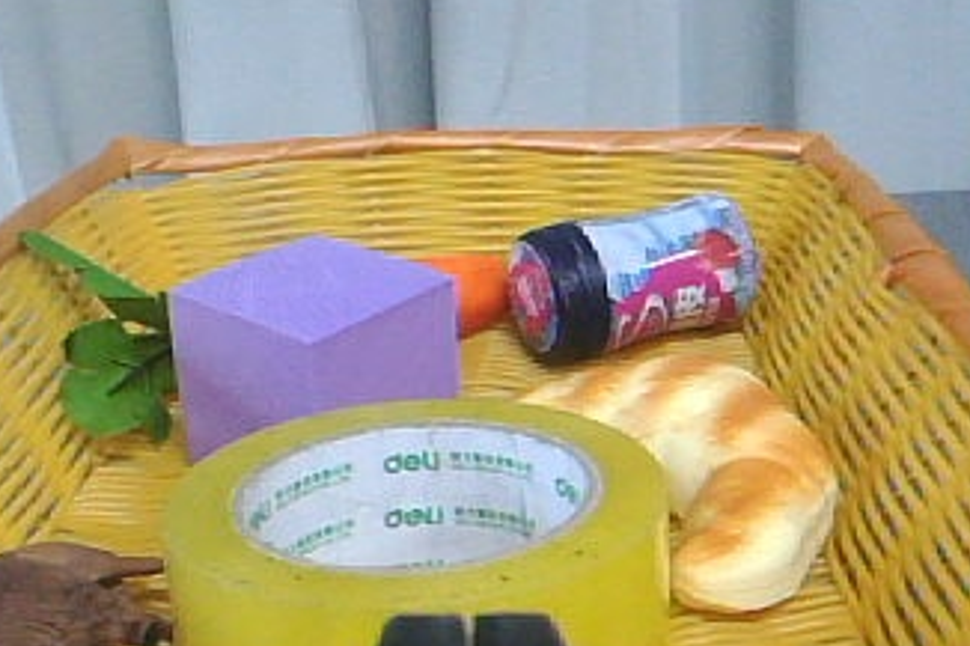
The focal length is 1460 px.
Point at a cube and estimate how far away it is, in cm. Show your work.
Location: (310, 325)
Edges: (177, 365), (454, 297)
Span in the image = sqrt((454 - 177)^2 + (365 - 297)^2) = 285 px
True span: about 8.2 cm
Depth = focal length * true span / span in the image = 1460 * 8.2 / 285 = 42.0 cm
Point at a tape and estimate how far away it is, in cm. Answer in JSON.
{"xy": [331, 525], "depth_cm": 35.0}
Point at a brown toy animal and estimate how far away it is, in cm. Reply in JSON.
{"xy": [46, 608], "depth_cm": 31.1}
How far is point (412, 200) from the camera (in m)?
0.555
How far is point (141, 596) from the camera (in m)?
0.328
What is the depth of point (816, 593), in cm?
35.7
